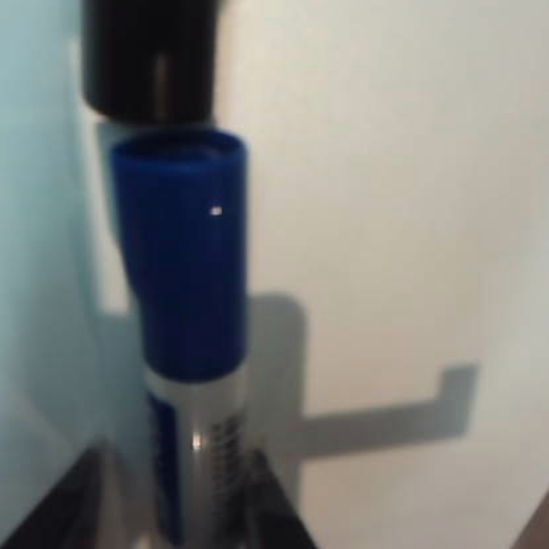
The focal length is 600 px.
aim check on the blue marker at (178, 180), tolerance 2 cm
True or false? false
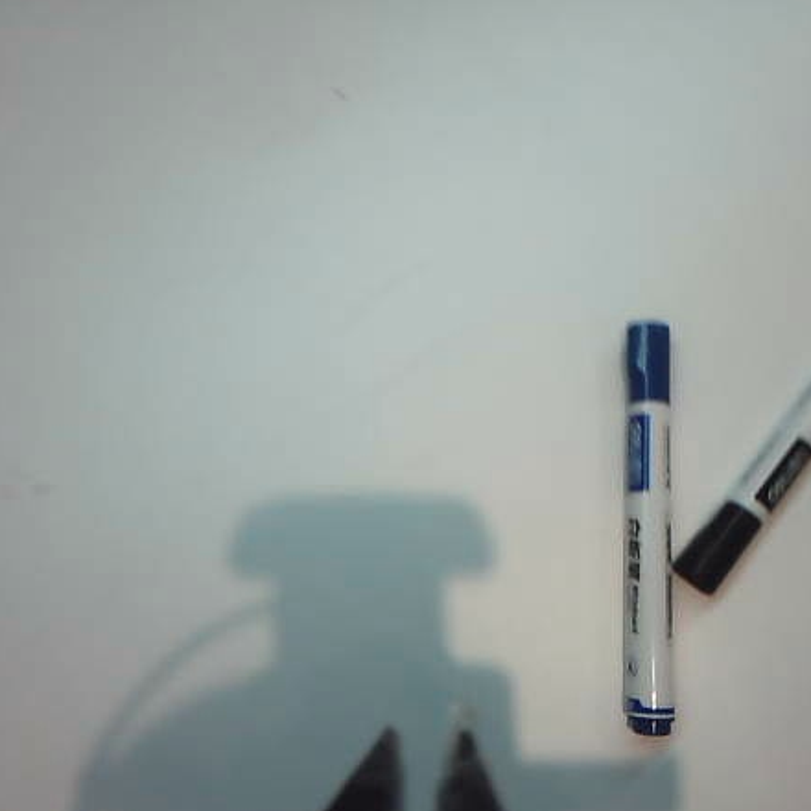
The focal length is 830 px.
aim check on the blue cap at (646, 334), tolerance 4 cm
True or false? false
